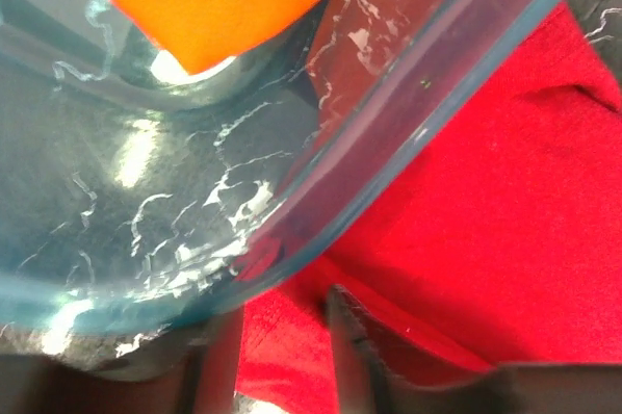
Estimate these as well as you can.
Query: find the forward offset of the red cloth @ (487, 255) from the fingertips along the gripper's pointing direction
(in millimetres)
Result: In the pointing direction, the distance still to close between the jaws and the red cloth @ (487, 255) is 23 millimetres.
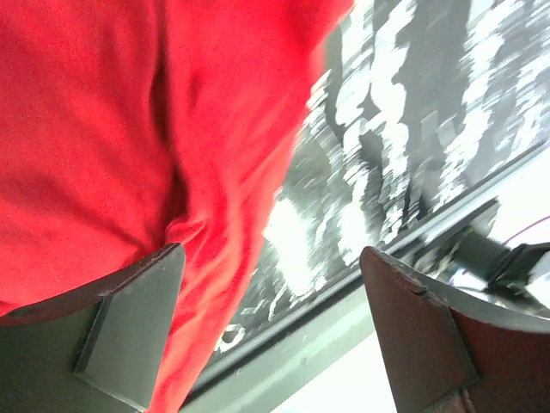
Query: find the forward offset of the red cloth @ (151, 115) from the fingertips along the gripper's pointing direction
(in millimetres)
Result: In the pointing direction, the distance still to close between the jaws and the red cloth @ (151, 115) is 71 millimetres.
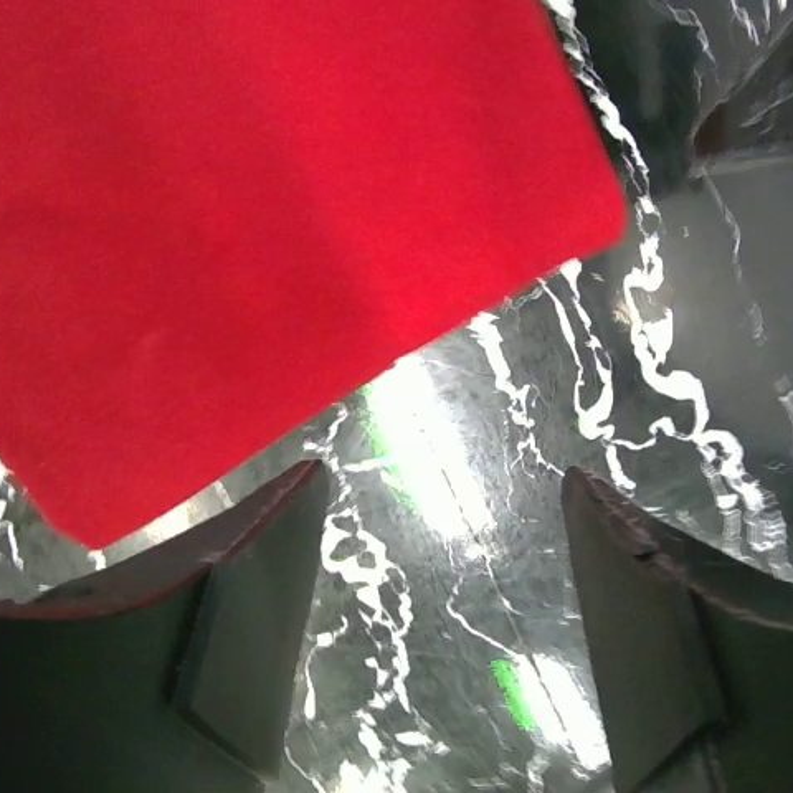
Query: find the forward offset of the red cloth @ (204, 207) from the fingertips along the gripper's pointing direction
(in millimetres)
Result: In the pointing direction, the distance still to close between the jaws and the red cloth @ (204, 207) is 102 millimetres.
